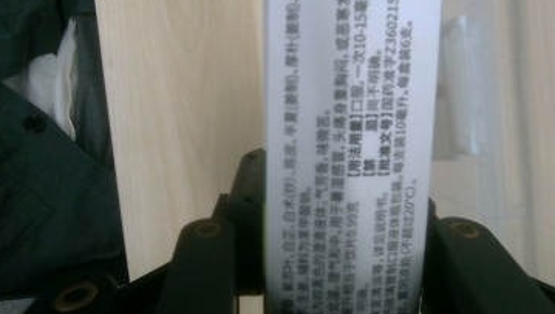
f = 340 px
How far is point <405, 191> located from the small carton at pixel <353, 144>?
1.5 cm

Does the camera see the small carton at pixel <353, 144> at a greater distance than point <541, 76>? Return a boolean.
false

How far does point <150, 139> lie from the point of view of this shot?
24.7 cm

